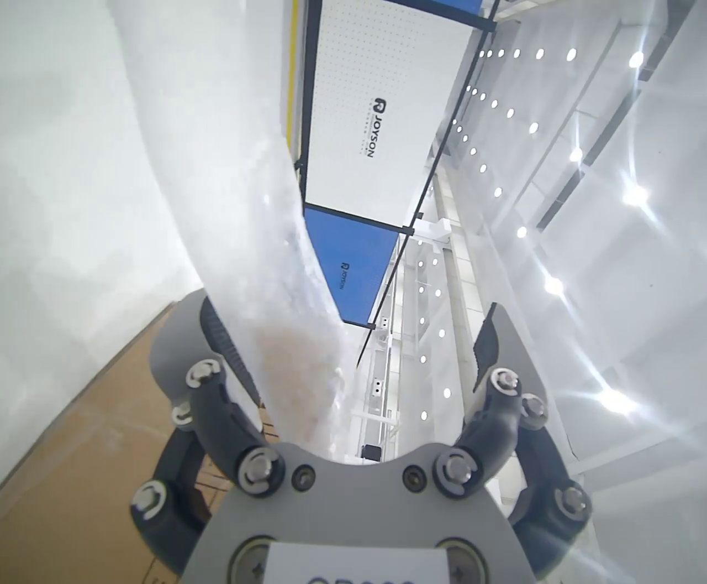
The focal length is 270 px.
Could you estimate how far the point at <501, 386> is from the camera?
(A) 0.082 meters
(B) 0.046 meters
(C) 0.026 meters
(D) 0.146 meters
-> (A) 0.082 meters
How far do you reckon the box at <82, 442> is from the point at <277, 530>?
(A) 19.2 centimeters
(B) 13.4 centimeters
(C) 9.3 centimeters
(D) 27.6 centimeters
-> (A) 19.2 centimeters
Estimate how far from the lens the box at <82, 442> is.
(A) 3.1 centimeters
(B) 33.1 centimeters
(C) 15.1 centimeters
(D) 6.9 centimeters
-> (C) 15.1 centimeters
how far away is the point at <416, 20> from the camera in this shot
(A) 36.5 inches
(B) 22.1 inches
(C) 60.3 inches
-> (C) 60.3 inches
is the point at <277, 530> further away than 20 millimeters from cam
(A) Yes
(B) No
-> (A) Yes
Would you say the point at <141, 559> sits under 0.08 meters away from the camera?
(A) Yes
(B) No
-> (B) No
